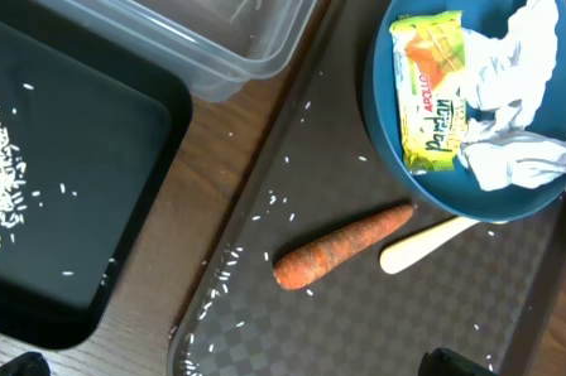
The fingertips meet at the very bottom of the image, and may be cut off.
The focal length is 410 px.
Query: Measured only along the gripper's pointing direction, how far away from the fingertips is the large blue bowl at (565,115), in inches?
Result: I'd say 10.7 in.
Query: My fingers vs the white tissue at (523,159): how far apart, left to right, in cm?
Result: For the white tissue at (523,159): 22.9 cm to the right.
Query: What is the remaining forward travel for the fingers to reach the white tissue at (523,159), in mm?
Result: Looks like 241 mm.
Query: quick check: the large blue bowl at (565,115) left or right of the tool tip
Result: Easy: right.
